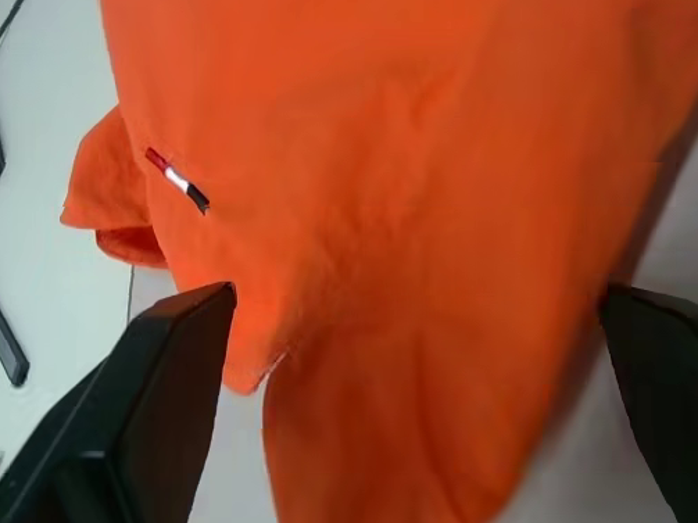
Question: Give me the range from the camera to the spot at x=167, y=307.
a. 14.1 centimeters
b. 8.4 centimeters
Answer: b.

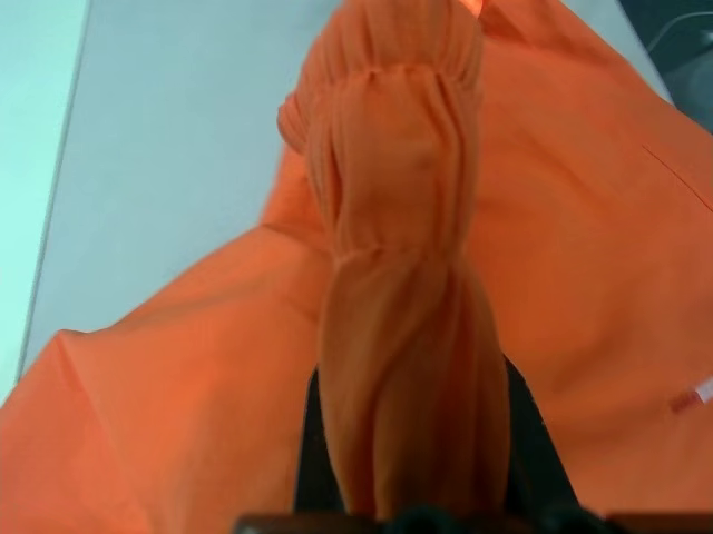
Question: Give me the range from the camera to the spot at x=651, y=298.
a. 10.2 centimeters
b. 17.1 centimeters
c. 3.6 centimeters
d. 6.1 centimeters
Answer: b.

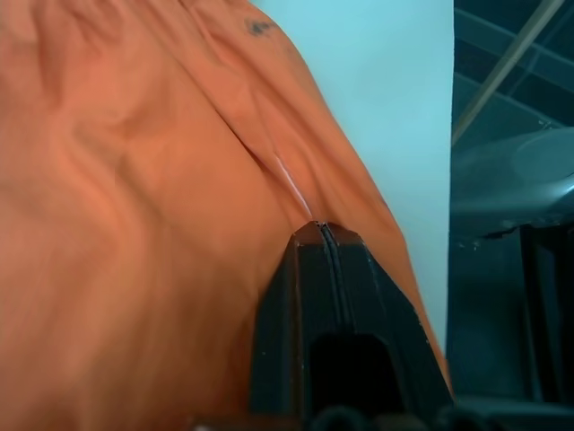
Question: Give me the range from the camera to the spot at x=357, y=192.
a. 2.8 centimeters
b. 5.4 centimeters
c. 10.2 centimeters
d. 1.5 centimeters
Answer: c.

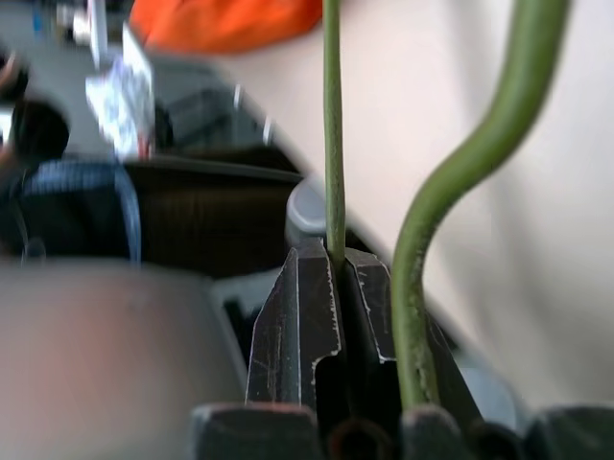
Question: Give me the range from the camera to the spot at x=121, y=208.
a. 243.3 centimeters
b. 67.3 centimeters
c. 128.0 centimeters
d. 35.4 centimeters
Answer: b.

